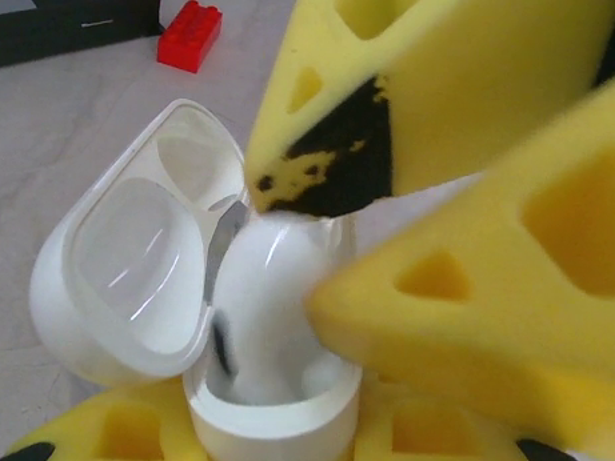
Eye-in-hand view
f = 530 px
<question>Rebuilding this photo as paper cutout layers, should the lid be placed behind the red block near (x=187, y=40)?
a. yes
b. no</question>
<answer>b</answer>
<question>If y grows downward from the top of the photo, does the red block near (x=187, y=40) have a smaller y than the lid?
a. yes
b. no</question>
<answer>a</answer>
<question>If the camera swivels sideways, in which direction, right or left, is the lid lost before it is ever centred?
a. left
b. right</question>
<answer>b</answer>
